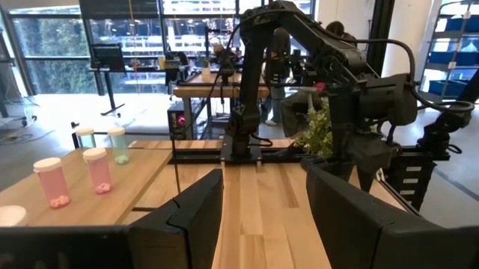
distance left right from fingers to the pink bottle at pixel 47,167?
1) left 10 inches
2) right 10 inches
-> 1
How far must the end effector move forward until its tips are level with the pink bottle at pixel 47,167?
1) 11 inches
2) 6 inches
-> 2
